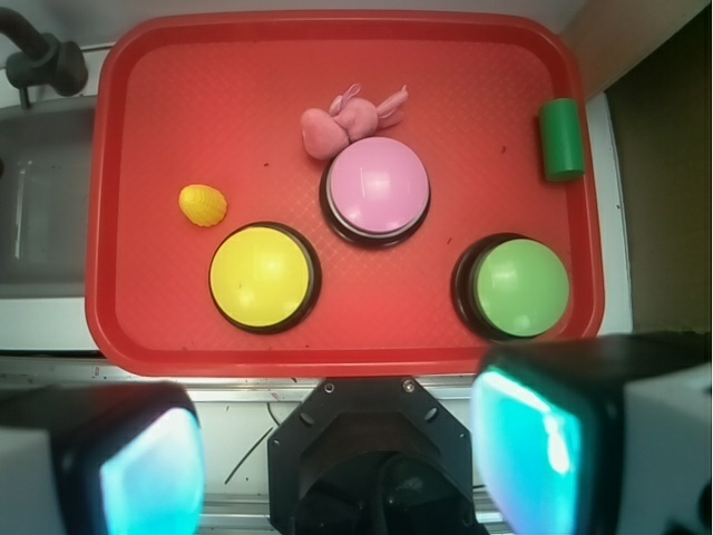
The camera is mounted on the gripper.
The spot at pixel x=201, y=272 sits 29 cm from the camera.
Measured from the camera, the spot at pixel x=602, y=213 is 32 cm away.
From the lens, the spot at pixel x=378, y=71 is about 31 cm away.
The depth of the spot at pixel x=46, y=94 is 31 cm.
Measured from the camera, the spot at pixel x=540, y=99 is 31 cm away.
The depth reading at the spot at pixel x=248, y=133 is 30 cm.
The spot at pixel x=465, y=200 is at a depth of 30 cm.
